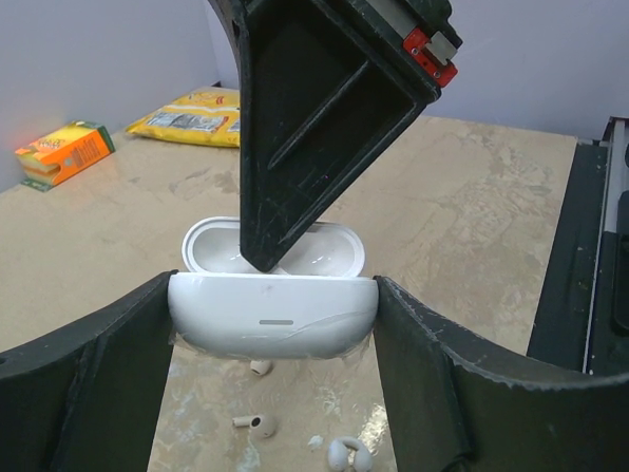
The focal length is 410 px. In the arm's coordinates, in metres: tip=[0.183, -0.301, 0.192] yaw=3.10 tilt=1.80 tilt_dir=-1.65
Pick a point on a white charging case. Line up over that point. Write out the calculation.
White charging case: at (271, 317)
Where the gripper would land: (275, 289)
Gap right in the picture: about 0.002 m
Gap up in the picture: about -0.025 m
Picture right, in the arm's axes = (cos(yaw), sin(yaw)) = (cos(3.10), sin(3.10)) = (-0.999, 0.042)
Picture up, in the arm's axes = (-sin(yaw), cos(yaw)) = (-0.042, -0.999)
Move = gap right * picture right + gap up * picture up = 0.002 * (-0.999, 0.042) + (-0.025) * (-0.042, -0.999) = (-0.001, 0.025) m
Goal = tip + move = (0.183, -0.301) + (-0.001, 0.025) = (0.182, -0.276) m
Length of the move = sqrt((-0.001)^2 + 0.025^2) = 0.025 m
Lined up before moving (within 0.02 m)? 0.025 >= 0.02, so no
